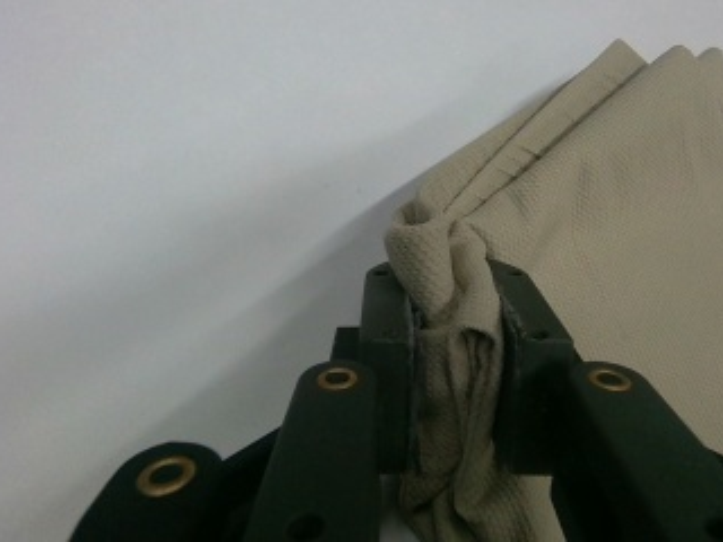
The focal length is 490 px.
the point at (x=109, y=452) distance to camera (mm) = 100
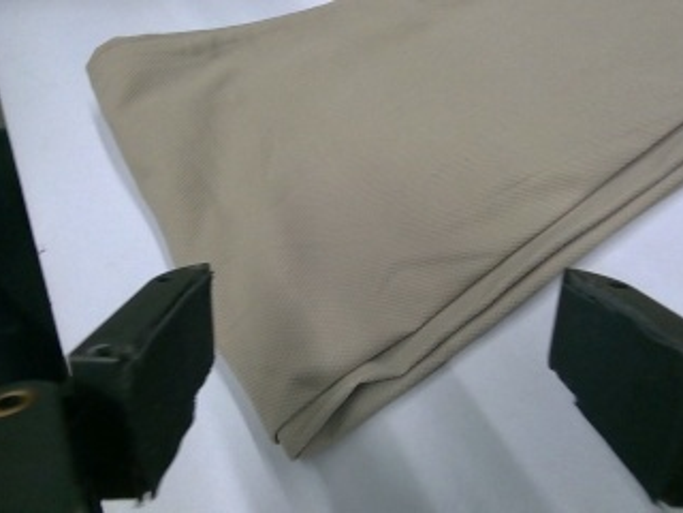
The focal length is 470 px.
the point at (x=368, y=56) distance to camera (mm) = 207
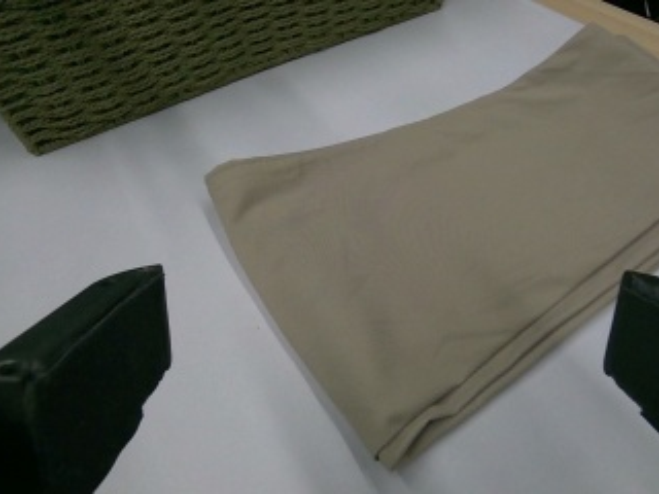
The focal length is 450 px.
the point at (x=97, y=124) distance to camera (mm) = 337
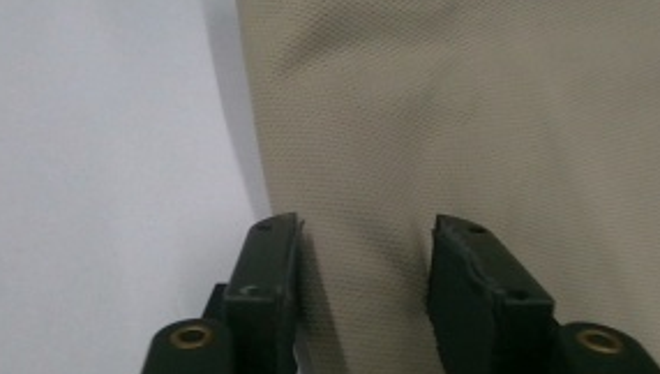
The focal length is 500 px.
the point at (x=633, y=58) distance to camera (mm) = 141
